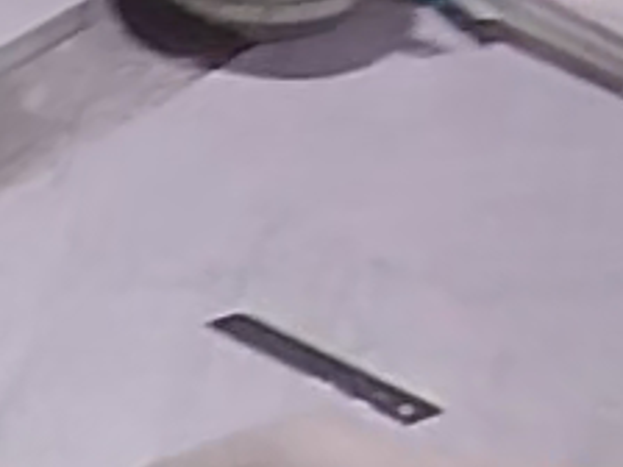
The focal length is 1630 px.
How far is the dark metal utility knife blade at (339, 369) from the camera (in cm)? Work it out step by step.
Opposite edges: (218, 316), (429, 420)
Actual size ≈ 10.0 cm
Size in pixels = √((429 − 218)² + (420 − 316)²) = 235 px
Depth = focal length × actual size ÷ size in pixels = 1630 × 10.0 ÷ 235 = 69.4 cm
